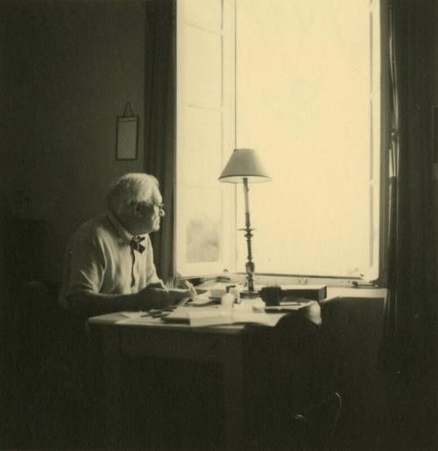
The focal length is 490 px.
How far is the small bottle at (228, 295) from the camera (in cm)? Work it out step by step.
Opposite edges: (227, 286), (227, 307)
Physical size ~ 9.6 cm
Size in pixels = 307 - 286 = 21 px
Distance from the camera = focal length * physical size / size in pixels = 490 * 9.6 / 21 = 224.0 cm
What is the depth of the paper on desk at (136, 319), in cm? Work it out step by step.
Opposite edges: (117, 321), (161, 320)
Physical size ~ 15.4 cm
Size in pixels = sqrt((161 - 117)**2 + (321 - 320)**2) = 44 px
Distance from the camera = focal length * physical size / size in pixels = 490 * 15.4 / 44 = 171.5 cm
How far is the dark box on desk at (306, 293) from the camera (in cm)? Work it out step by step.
Opposite edges: (281, 292), (327, 293)
Physical size ~ 21.0 cm
Size in pixels = sqrt((327 - 281)**2 + (293 - 292)**2) = 46 px
Distance from the camera = focal length * physical size / size in pixels = 490 * 21.0 / 46 = 223.7 cm
